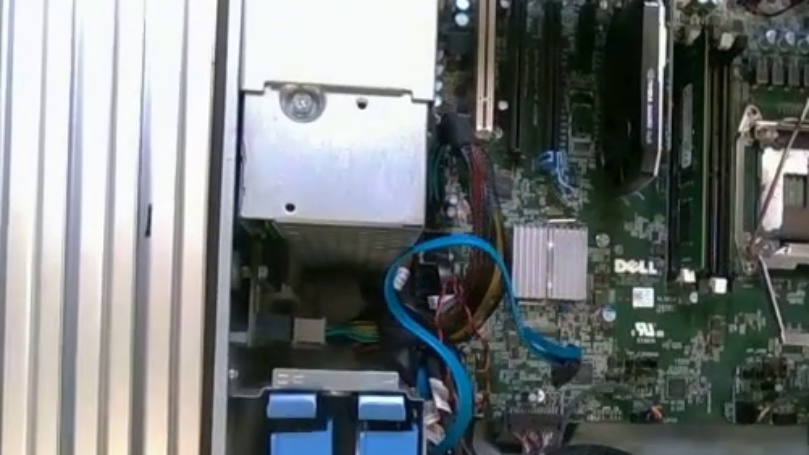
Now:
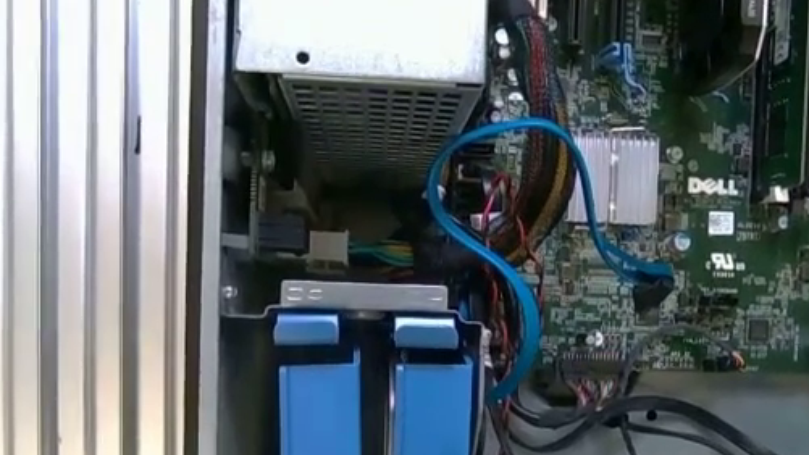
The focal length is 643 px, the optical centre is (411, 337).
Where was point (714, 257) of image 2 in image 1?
[638, 326]
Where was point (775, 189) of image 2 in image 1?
[684, 271]
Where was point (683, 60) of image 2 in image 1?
[605, 167]
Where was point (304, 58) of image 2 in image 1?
[291, 208]
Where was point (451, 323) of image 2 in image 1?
[400, 400]
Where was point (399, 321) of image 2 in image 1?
[362, 399]
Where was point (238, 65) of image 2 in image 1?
[242, 214]
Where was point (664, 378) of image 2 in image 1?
[597, 428]
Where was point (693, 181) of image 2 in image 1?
[619, 262]
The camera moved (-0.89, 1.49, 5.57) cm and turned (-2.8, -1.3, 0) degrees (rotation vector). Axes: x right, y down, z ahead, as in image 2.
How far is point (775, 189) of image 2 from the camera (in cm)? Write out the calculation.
In image 1: (684, 271)
Lens distortion: small
With the camera's turn undone = (684, 271) rotated by (2.8, 1.3, 0) degrees = (703, 238)
Disparity in x = 703 − 775 = -72 px
Pixels from centre = 703 − 411 = 292 px
Depth = (focal length × move right − pixels from centre × move ahead) / disparity = (643 × (-0.89) − 292 × 5.57) / (-72) = (-572.27 − 1626.44) / (-72) = -2198.71 / (-72) = 30.5 cm
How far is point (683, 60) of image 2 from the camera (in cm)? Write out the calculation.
In image 1: (605, 167)
Lens distortion: small
With the camera's turn undone = (605, 167) rotated by (2.8, 1.3, 0) degrees = (624, 132)
Disparity in y = 132 − 60 = 72 px
Pixels from centre = 132 − 337 = -205 px
Depth = (focal length × move down − pixels from centre × move ahead) / disparity = (643 × 1.49 − (-205) × 5.57) / 72 = (958.07 − (-1141.85)) / 72 = 2099.92 / 72 = 29.2 cm
